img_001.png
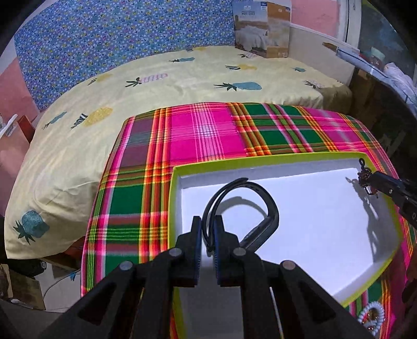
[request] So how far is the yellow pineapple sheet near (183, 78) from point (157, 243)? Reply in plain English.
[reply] Going straight from the yellow pineapple sheet near (183, 78) to point (157, 243) covers 64.0cm.
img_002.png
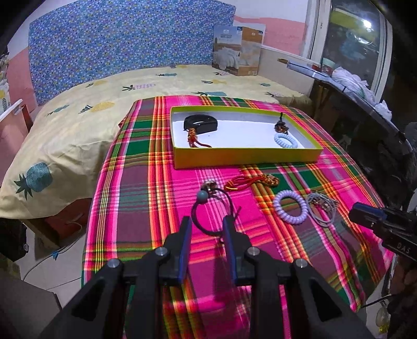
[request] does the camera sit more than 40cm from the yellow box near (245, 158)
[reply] Nope.
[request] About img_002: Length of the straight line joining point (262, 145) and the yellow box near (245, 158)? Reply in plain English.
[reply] The vector from point (262, 145) to the yellow box near (245, 158) has a length of 7.8cm.
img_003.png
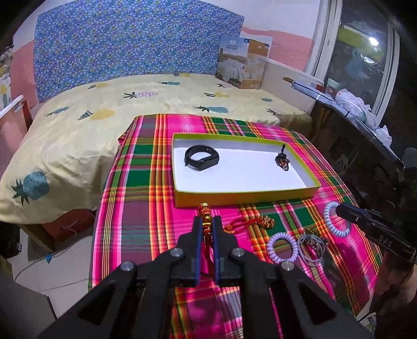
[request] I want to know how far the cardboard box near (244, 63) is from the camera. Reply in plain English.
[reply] Measured from the camera, the cardboard box near (244, 63) is 110.9cm away.
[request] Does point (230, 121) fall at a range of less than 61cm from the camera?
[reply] Yep.
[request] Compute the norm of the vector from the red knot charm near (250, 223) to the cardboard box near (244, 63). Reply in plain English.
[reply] Measured point to point, the red knot charm near (250, 223) and the cardboard box near (244, 63) are 142.9cm apart.
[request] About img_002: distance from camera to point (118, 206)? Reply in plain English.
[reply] The z-distance from the camera to point (118, 206) is 16.2cm.
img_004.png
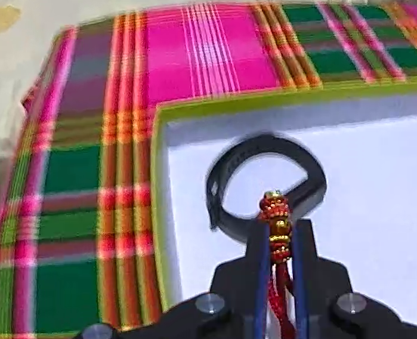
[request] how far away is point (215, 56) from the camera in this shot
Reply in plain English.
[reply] The depth at point (215, 56) is 27.6cm.
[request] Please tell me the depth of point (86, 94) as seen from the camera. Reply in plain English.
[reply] Point (86, 94) has a depth from the camera of 25.4cm.
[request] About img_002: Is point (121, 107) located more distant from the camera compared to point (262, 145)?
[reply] Yep.
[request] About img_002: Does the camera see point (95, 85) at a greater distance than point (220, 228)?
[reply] Yep.
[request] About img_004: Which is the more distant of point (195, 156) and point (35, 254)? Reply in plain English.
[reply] Of point (195, 156) and point (35, 254), the one sitting further away is point (195, 156).
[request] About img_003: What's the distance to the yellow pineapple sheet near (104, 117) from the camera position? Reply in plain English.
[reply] The distance between the lens and the yellow pineapple sheet near (104, 117) is 51.3cm.
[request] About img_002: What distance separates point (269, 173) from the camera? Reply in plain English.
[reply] Point (269, 173) is at a depth of 23.0cm.
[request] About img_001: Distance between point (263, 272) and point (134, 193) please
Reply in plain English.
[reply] The actual distance between point (263, 272) and point (134, 193) is close to 14.6cm.
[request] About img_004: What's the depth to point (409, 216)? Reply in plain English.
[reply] The camera is separated from point (409, 216) by 18.2cm.
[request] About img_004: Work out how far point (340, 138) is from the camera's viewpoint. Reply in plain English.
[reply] Looking through the camera, point (340, 138) is about 21.8cm away.
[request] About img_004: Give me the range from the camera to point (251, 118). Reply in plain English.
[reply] From where the picture was taken, point (251, 118) is about 21.1cm away.
